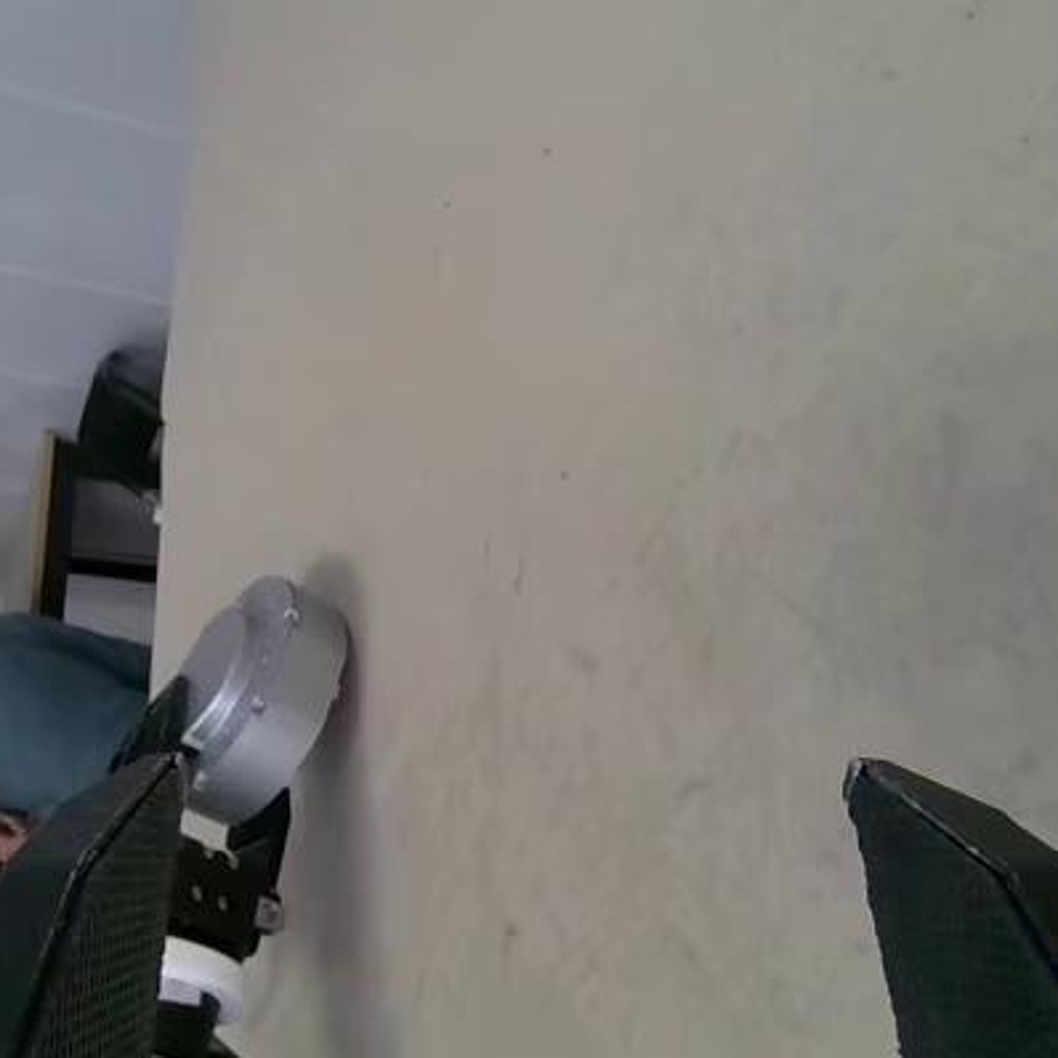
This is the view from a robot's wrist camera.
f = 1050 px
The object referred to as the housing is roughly three inches long.
